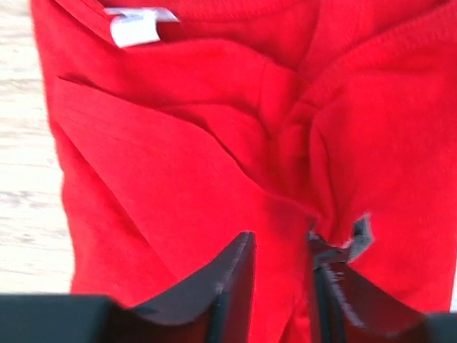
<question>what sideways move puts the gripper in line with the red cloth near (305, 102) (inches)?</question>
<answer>Right by 0.4 inches.</answer>
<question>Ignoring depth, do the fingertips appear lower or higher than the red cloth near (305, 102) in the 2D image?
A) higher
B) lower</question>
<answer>B</answer>
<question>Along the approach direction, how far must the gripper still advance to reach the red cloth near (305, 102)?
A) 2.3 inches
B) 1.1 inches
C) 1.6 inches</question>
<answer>A</answer>
